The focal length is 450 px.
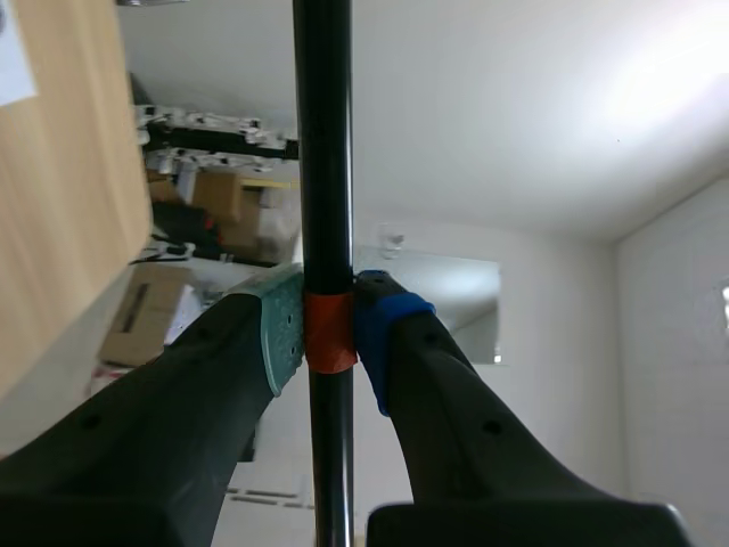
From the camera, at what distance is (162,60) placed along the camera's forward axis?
5.154 feet

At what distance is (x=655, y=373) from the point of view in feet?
7.197

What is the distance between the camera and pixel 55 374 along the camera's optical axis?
166.5 centimetres

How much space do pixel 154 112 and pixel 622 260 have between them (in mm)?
2473

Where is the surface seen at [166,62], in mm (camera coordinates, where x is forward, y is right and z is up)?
(1567, -728, 743)

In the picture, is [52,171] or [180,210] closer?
[52,171]

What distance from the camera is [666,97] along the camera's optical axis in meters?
1.454

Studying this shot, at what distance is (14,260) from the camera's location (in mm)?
387

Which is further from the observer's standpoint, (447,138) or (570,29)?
(447,138)

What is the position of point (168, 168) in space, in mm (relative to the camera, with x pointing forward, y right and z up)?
(1917, -881, 445)

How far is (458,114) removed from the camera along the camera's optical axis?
65.81 inches

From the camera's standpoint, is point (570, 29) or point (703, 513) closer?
point (570, 29)

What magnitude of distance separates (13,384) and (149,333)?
5.261 ft

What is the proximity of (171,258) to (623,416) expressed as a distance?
2.407 metres

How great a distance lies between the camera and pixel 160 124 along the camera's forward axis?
67.09 inches

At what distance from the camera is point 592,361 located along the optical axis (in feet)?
8.169

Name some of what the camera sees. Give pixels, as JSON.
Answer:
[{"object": "rod", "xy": [324, 137]}]

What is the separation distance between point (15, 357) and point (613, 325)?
2.739 m
